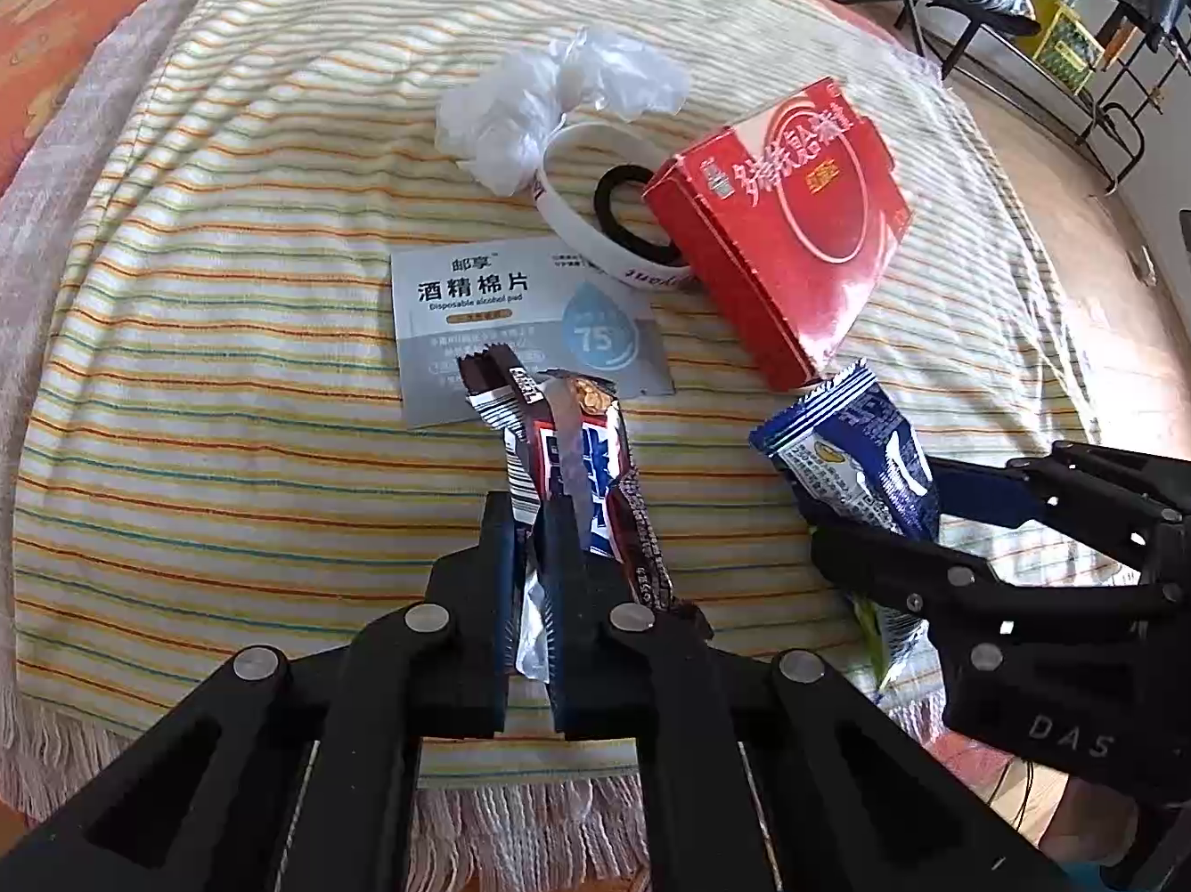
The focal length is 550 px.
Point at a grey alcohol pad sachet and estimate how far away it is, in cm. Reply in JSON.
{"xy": [512, 317], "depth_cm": 15.8}
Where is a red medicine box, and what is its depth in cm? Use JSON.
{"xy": [789, 237], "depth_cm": 15.5}
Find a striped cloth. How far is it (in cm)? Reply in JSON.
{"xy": [254, 389], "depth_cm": 13.9}
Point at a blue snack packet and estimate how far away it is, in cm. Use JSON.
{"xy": [852, 458], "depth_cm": 12.9}
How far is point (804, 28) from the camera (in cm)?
30.7
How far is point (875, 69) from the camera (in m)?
0.307
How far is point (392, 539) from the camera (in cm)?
12.9
